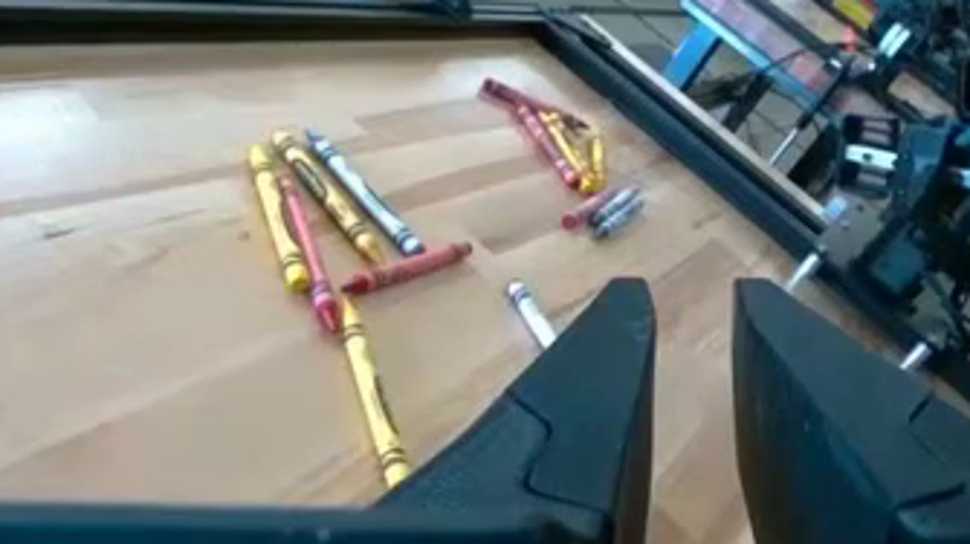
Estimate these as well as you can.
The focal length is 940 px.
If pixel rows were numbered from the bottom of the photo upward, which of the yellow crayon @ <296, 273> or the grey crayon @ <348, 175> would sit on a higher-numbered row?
The grey crayon
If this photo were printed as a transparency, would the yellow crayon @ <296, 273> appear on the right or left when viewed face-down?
Right
